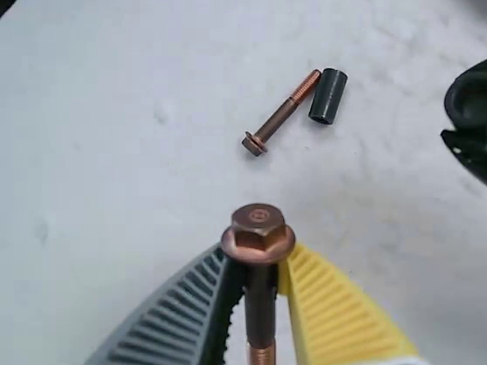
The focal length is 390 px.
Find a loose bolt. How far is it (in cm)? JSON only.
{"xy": [281, 114], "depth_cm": 27.4}
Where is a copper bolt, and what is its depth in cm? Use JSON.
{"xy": [259, 235], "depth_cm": 11.0}
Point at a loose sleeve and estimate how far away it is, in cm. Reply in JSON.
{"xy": [329, 94], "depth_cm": 26.4}
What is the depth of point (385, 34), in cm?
26.4
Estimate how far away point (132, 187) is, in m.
0.316
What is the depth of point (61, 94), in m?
0.353
